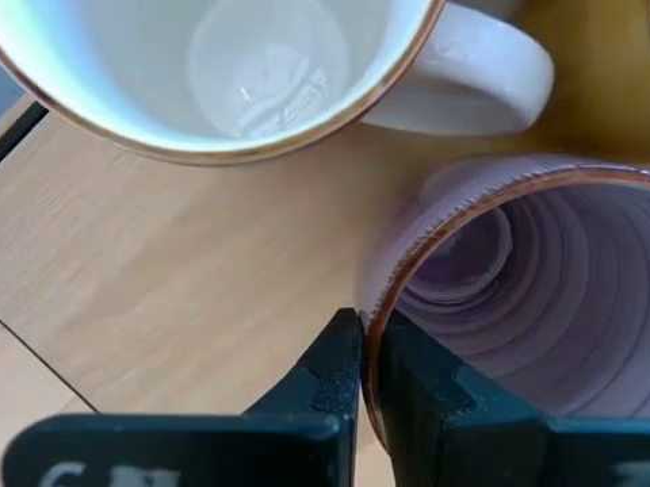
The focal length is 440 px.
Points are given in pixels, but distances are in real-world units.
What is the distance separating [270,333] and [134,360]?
0.214 feet

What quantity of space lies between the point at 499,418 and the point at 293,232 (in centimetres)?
15.1

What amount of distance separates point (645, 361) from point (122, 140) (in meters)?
0.15

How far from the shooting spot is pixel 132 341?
204 millimetres

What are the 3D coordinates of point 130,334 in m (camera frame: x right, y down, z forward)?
(-0.091, 0.043, 0.203)

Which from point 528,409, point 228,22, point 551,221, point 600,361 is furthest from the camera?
point 228,22

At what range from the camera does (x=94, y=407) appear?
0.21 meters

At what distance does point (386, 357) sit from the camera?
0.282 feet

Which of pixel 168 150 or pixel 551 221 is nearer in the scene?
pixel 168 150

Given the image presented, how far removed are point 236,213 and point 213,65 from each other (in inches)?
2.54

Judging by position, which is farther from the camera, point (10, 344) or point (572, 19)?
point (10, 344)

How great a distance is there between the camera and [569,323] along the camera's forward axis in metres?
0.15

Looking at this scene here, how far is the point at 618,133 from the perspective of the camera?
0.333 feet

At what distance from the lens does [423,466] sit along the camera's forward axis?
0.07 metres

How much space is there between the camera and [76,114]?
3.09 inches

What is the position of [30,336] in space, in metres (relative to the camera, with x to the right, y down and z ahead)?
(-0.138, 0.043, 0.202)

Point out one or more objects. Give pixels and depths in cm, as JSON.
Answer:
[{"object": "reddish-lined white mug", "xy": [564, 311], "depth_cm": 15.3}]

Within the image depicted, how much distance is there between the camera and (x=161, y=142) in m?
0.08
